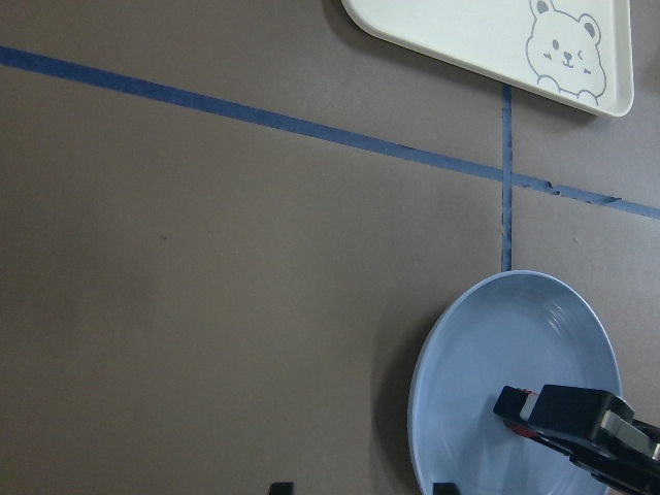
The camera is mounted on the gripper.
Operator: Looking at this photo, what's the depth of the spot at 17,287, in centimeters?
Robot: The camera is 23.2 centimeters from the spot at 17,287.
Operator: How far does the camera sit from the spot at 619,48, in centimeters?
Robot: Its depth is about 45.9 centimeters.
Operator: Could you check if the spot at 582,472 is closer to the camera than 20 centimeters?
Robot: no
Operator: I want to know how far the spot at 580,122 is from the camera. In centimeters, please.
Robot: It's about 42.8 centimeters away.
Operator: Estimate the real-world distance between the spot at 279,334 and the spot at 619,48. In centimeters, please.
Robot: Best guess: 42.9 centimeters.
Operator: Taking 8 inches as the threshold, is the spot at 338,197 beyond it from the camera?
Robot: yes
